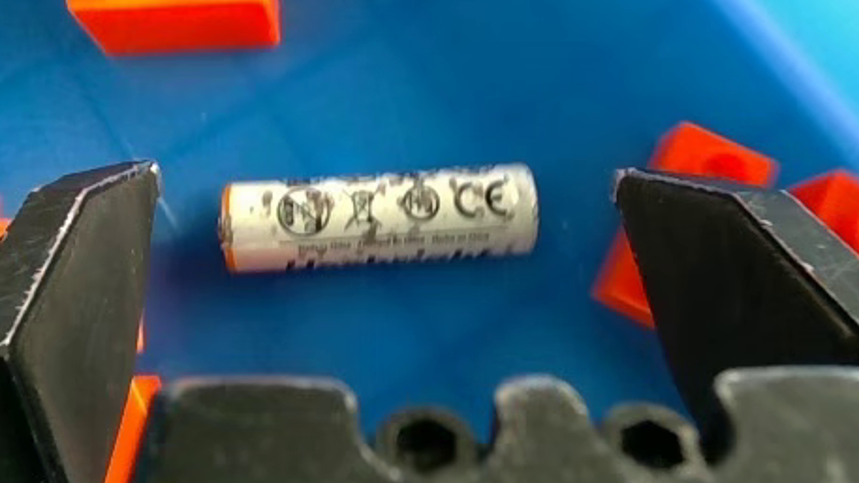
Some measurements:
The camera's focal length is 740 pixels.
<question>Quick question, how long is the silver-grey battery located at column 382, row 222? Round it.</question>
<answer>2 in.</answer>
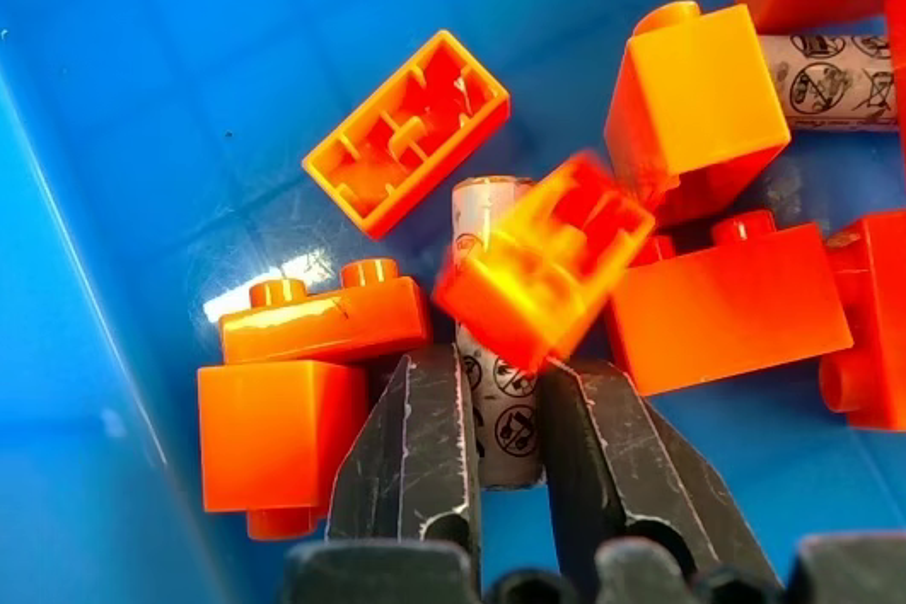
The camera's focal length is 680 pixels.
<question>Quick question, how long is the small orange brick located at column 546, row 261? Round it.</question>
<answer>1 in.</answer>
